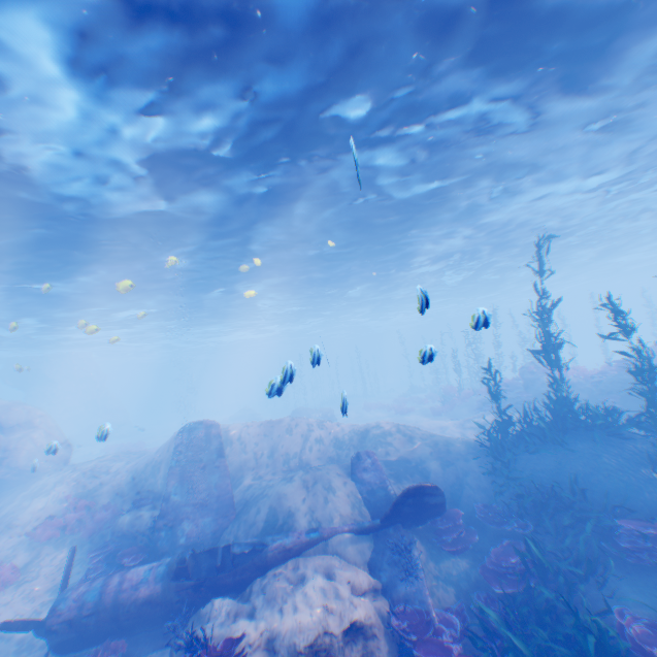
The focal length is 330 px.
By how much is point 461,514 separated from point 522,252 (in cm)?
2587

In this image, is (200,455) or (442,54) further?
(200,455)

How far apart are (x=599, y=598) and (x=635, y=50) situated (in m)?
13.9

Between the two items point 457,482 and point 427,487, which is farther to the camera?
point 457,482

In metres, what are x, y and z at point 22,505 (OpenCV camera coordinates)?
(-14.98, 8.67, 16.16)

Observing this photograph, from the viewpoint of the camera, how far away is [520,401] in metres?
20.5

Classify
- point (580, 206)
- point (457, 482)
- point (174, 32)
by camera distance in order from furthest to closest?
point (580, 206) → point (457, 482) → point (174, 32)

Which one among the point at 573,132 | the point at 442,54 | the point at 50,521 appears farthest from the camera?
the point at 50,521

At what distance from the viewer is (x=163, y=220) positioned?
561 inches

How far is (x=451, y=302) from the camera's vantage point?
55.3 metres

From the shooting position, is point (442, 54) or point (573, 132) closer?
point (442, 54)

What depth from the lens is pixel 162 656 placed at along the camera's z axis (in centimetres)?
804

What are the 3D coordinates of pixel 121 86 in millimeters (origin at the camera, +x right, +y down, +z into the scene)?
(-4893, -5724, 7810)

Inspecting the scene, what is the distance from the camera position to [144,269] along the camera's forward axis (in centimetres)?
1962

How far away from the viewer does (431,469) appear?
38.7 ft

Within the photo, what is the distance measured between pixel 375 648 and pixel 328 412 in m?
25.6

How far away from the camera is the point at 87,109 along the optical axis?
8300 mm

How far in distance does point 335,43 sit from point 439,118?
4.50 meters

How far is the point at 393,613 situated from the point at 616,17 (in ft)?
48.9

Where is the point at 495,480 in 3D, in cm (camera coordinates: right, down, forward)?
(547, 496, 1079)

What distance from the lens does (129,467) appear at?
1743 cm

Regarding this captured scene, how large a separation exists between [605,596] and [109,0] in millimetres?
15841

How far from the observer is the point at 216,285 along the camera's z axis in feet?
81.8
